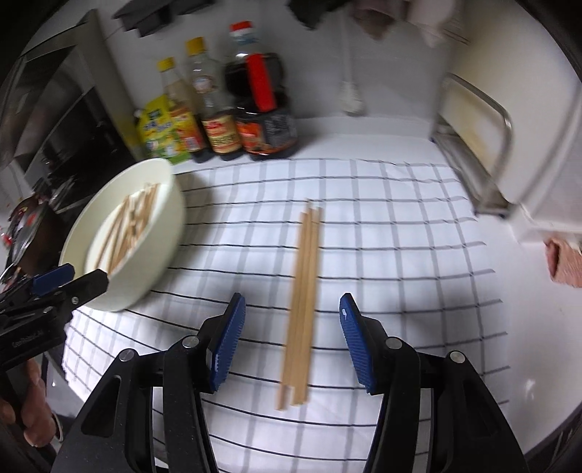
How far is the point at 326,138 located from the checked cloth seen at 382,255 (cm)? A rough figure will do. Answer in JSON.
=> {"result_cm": 28}
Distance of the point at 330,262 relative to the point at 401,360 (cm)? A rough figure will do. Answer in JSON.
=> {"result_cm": 19}
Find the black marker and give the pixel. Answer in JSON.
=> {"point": null}
